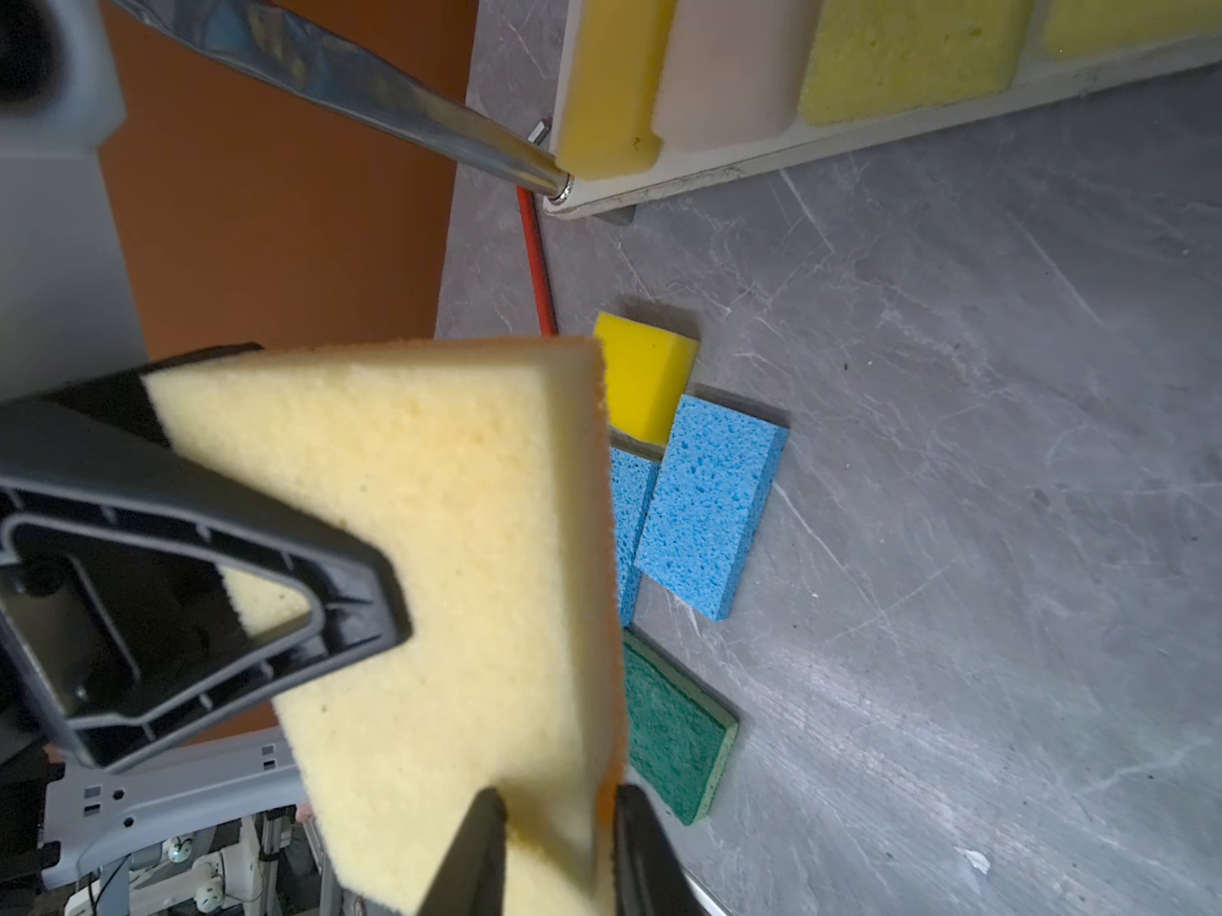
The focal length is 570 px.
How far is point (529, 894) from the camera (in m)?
0.096
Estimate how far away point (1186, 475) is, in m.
0.214
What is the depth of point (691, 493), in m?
0.374
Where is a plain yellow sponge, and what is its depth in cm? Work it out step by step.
Pixel: (900, 54)
Endpoints: (809, 62), (1016, 62)
Span in pixels = 1016 - 809 = 207 px
Physical span: about 7.7 cm
Depth = focal length * physical span / span in pixels = 570 * 7.7 / 207 = 21.2 cm
